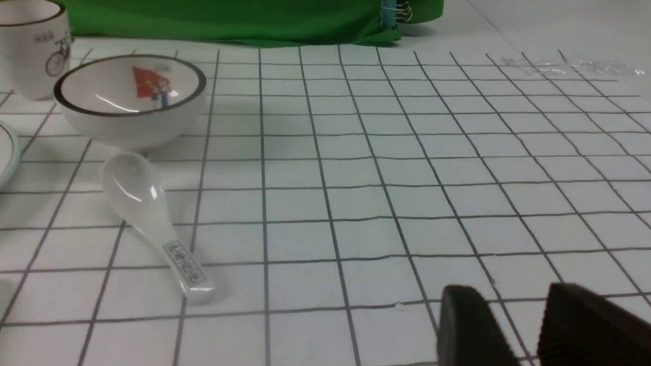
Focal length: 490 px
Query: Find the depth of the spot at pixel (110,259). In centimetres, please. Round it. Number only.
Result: 30
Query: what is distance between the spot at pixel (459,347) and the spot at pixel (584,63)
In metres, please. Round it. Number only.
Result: 0.68
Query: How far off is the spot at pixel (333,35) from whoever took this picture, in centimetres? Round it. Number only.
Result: 64
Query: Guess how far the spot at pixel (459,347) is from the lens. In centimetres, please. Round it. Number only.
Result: 9
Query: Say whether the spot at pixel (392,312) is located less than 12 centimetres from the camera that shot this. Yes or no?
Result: No
